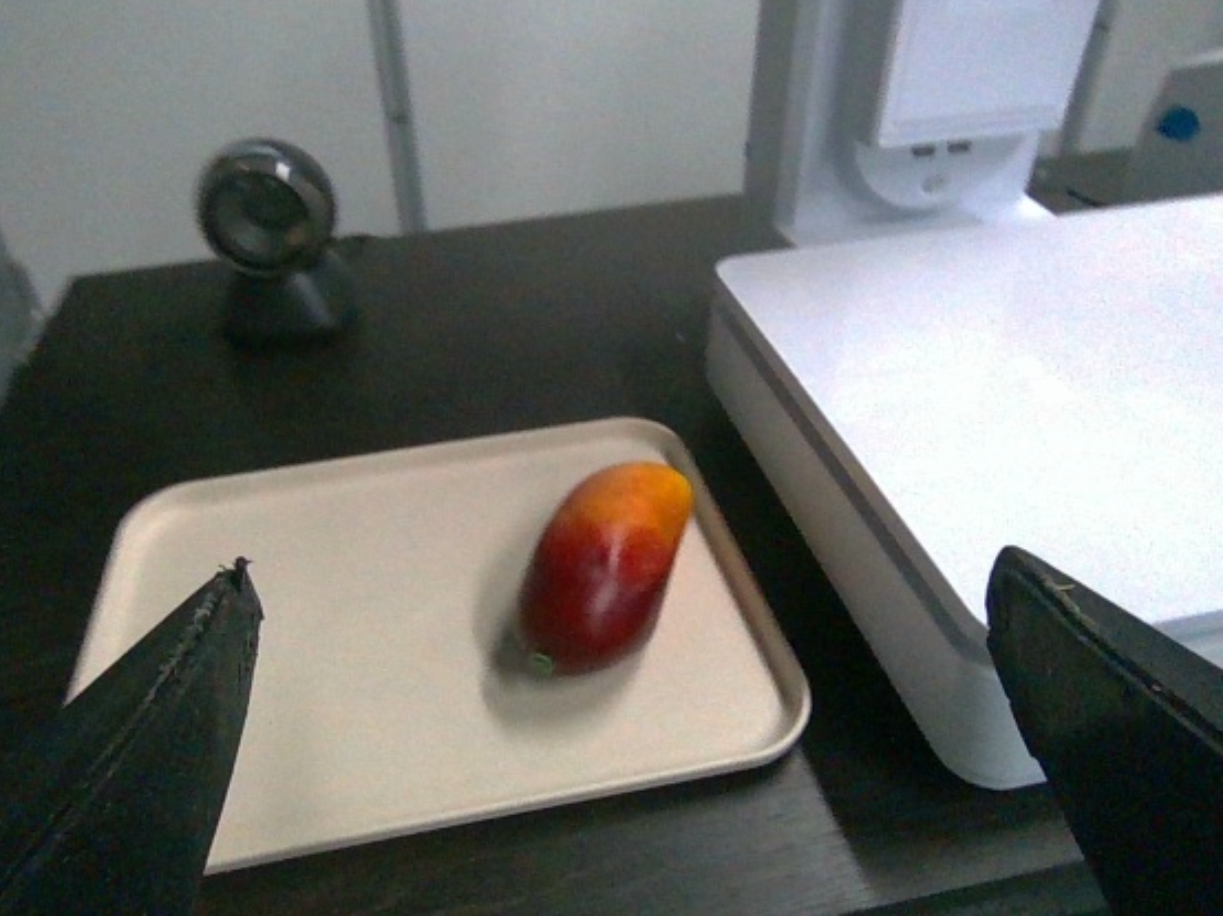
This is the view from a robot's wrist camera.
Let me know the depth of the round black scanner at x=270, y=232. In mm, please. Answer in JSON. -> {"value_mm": 589}
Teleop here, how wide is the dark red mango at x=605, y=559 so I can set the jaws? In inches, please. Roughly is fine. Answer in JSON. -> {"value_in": 2}
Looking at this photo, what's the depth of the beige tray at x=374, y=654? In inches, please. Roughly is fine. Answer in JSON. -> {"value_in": 16}
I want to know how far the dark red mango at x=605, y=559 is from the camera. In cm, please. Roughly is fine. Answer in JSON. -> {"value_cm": 36}
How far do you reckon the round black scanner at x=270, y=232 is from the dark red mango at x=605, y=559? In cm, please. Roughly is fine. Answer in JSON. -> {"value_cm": 35}
